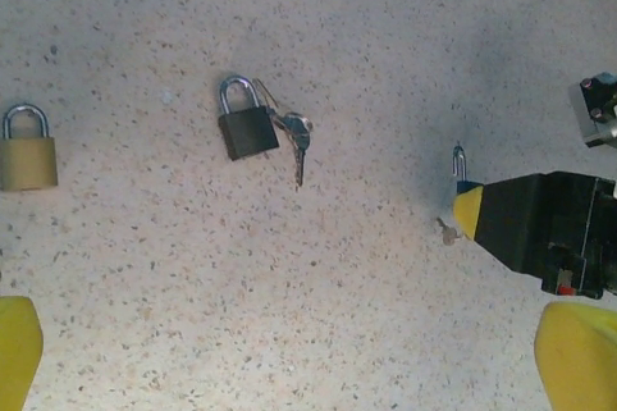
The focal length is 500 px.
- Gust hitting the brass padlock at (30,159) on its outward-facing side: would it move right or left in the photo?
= right
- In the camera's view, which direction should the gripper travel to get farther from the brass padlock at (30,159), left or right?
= right
